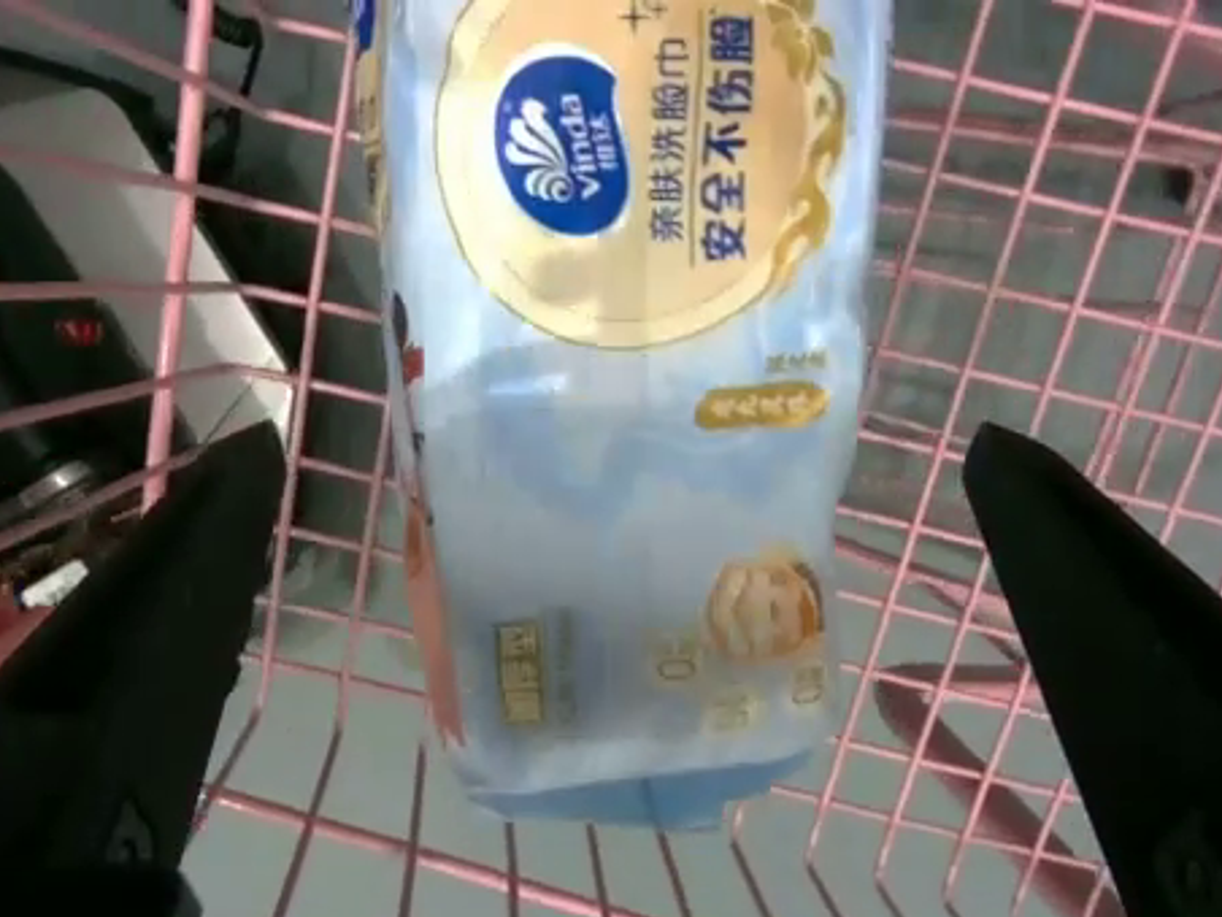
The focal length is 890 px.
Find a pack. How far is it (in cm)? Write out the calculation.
Location: (620, 407)
Endpoints: (393, 415), (858, 415)
Size in the image = 858 - 393 = 465 px
Real size ≈ 7.8 cm
Depth = focal length * real size / size in the image = 890 * 7.8 / 465 = 14.9 cm
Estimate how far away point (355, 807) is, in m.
0.93
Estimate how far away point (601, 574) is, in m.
0.15
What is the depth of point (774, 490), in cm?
14.8
